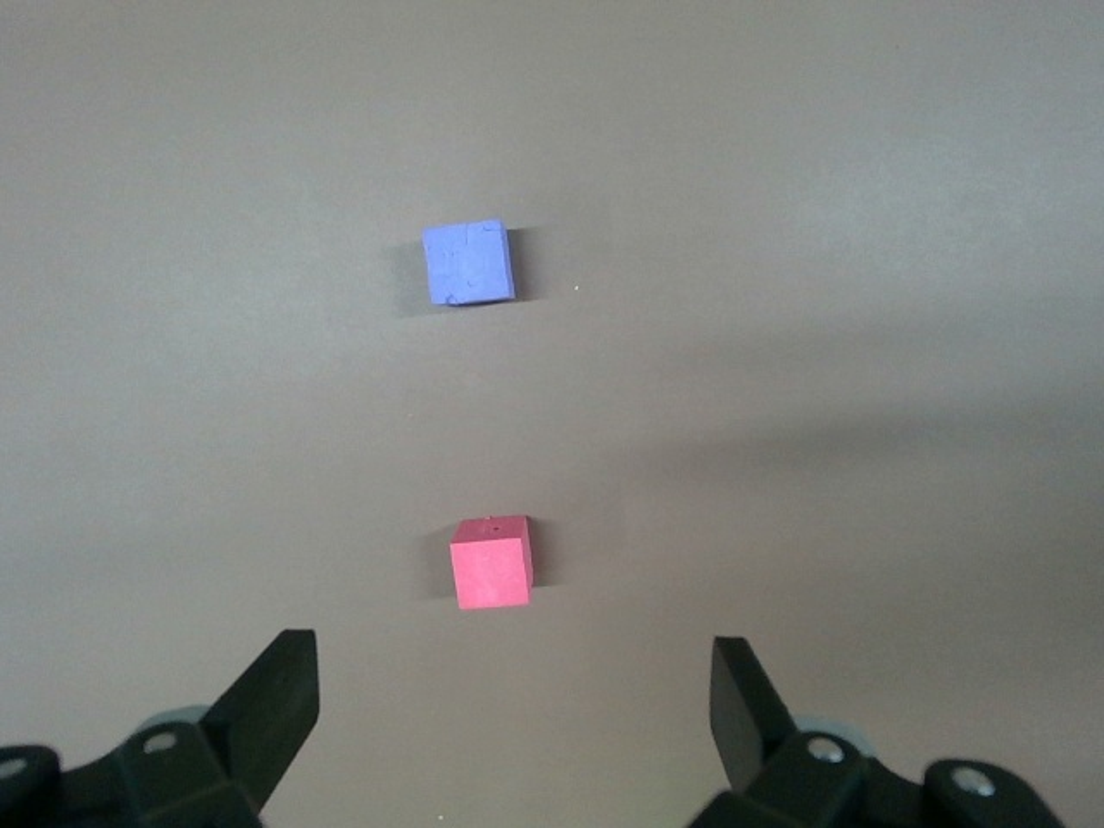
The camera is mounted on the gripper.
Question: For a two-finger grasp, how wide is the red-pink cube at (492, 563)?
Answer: approx. 6.8 cm

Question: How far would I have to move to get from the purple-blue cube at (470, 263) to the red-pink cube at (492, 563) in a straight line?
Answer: approx. 24.3 cm

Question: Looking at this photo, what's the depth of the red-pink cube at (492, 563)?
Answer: approx. 55.4 cm

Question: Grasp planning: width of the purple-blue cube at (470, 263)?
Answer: approx. 6.5 cm

